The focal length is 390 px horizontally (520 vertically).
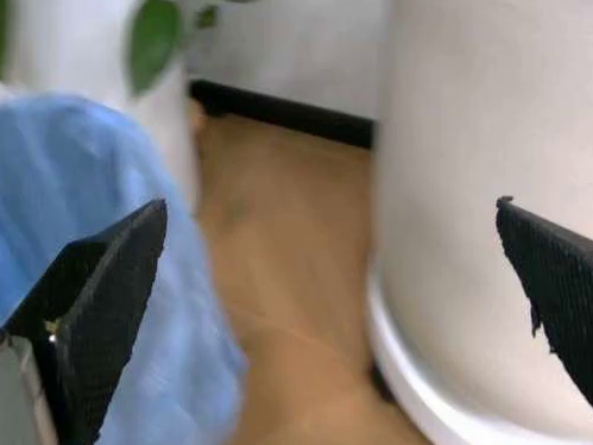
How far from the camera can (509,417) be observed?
0.40 metres

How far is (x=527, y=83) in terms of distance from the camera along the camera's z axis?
239 mm

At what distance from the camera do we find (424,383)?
456 mm

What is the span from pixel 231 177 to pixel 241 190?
4.9cm

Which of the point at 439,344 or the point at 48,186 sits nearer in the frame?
the point at 48,186

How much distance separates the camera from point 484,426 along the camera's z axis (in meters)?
0.43

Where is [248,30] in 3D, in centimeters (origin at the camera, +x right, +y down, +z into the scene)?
(-11.5, -35.0, 92.0)

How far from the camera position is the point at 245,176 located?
875 mm

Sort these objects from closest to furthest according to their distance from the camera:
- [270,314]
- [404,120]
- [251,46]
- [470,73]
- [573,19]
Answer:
[573,19], [470,73], [404,120], [270,314], [251,46]

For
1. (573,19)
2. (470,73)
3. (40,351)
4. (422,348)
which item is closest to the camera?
(40,351)

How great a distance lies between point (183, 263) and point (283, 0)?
73.1 cm

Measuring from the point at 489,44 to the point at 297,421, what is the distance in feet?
1.45

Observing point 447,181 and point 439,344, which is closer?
point 447,181

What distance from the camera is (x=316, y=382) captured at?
58.3cm

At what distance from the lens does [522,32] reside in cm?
22.9

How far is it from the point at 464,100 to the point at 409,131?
6.1cm

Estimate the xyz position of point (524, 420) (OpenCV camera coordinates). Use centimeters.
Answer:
(23.3, 15.1, 39.5)

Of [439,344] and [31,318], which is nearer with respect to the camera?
[31,318]

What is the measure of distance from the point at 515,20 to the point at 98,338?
254 millimetres

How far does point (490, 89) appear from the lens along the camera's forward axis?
0.840 ft

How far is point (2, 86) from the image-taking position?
50.7 cm

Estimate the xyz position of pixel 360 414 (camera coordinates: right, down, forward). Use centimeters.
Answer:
(9.2, 20.5, 55.2)
